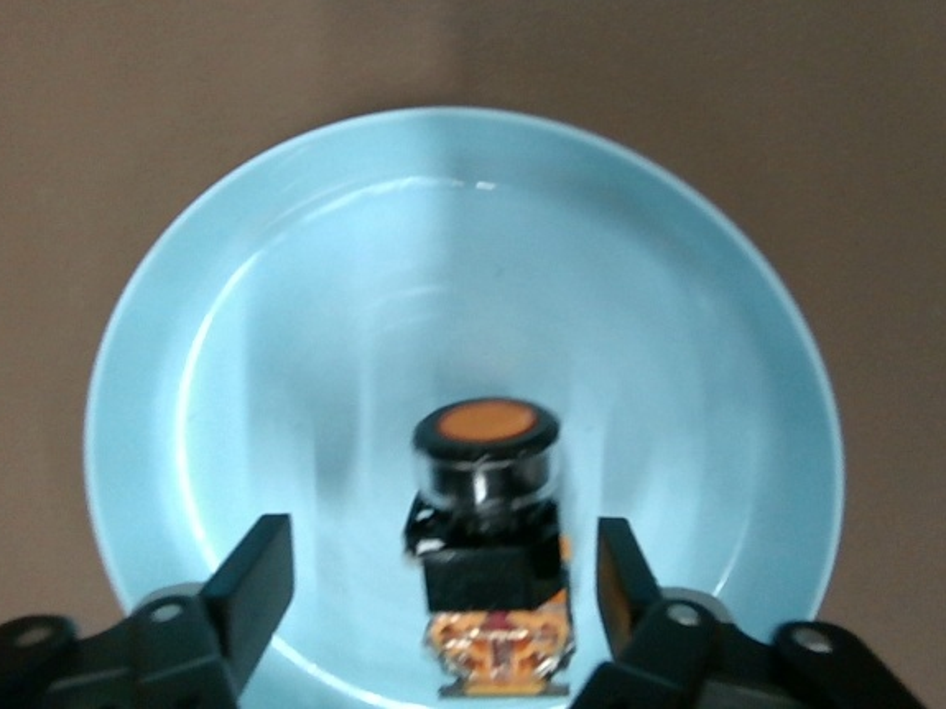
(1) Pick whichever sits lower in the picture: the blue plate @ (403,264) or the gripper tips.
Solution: the gripper tips
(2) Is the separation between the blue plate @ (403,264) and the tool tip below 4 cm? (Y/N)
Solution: N
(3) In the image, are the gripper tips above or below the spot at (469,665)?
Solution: above
